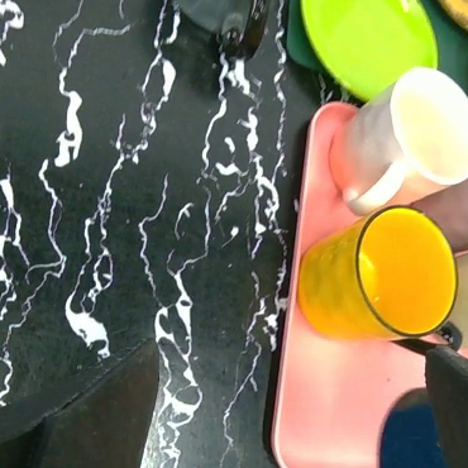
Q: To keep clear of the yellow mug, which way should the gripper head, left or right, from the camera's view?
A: left
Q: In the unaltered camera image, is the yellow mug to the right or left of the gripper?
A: right
